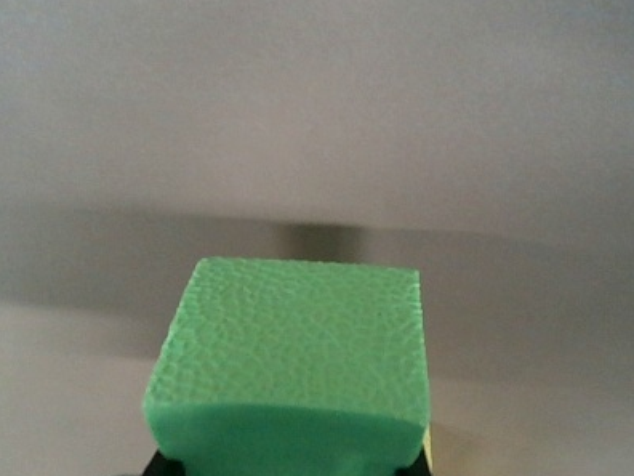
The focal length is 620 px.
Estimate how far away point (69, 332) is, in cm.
23.2
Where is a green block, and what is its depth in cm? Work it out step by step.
Pixel: (288, 395)
Endpoints: (150, 422), (423, 433)
Size in pixels = sqrt((423 - 150)^2 + (433 - 422)^2) = 273 px
Real size: about 5.6 cm
Depth = focal length * real size / size in pixels = 620 * 5.6 / 273 = 12.7 cm
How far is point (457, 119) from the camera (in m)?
0.18
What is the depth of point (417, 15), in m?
0.17
